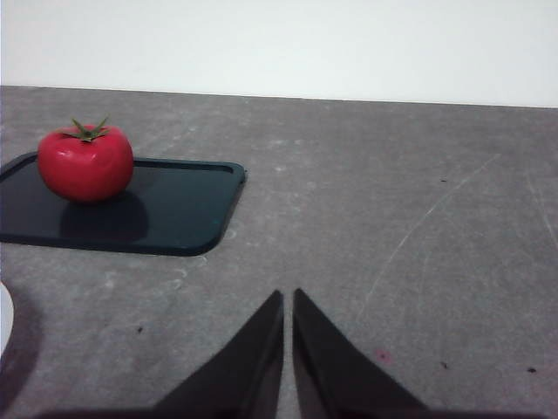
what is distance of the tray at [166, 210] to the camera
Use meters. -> 0.379 m.
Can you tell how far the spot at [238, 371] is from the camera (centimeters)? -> 7.8 cm.
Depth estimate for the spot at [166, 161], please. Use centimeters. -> 46.2 cm.
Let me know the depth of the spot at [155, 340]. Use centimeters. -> 25.7 cm.
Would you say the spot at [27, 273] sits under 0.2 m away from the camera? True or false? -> False.
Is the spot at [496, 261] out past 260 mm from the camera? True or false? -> True.
